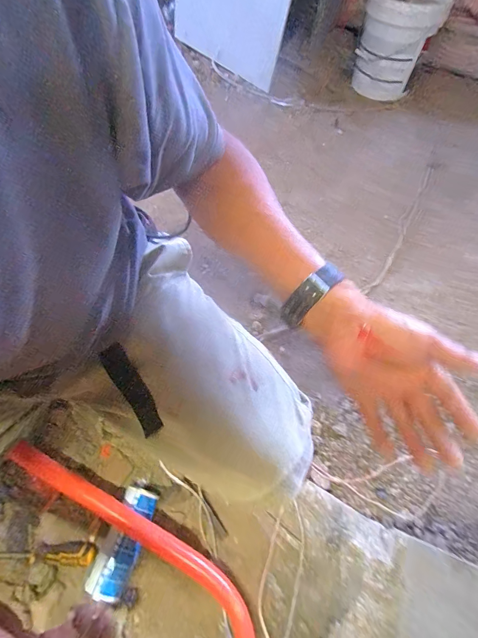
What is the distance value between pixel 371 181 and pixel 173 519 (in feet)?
3.74

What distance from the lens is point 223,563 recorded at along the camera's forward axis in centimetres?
62.7

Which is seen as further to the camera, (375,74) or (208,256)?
(375,74)

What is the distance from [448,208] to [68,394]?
1171 mm

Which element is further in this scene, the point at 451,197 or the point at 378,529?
the point at 451,197

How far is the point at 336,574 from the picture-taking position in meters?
0.58

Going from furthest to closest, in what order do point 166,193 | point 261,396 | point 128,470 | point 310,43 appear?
point 310,43, point 166,193, point 128,470, point 261,396

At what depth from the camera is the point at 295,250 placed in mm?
312

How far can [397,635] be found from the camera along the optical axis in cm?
50.3

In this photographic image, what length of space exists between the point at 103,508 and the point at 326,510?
0.41 metres

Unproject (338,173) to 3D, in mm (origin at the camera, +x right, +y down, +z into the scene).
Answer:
(363, -533, 1084)

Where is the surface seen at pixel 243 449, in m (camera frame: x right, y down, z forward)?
(0.006, 0.146, 0.381)

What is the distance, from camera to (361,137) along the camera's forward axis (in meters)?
1.16

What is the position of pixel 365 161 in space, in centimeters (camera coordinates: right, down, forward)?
(47.5, -60.0, 111.6)

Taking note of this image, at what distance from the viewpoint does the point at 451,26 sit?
123.3 centimetres

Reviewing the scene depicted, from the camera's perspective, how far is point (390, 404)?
322 millimetres

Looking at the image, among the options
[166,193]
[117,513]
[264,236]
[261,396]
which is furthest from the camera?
[166,193]

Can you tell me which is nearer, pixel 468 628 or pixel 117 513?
pixel 468 628

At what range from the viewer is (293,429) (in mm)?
392

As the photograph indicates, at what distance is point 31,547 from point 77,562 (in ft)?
0.34

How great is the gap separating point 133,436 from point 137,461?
0.29 meters

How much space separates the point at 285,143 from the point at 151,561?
1266mm

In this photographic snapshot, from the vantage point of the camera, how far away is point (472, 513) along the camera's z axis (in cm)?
70.3
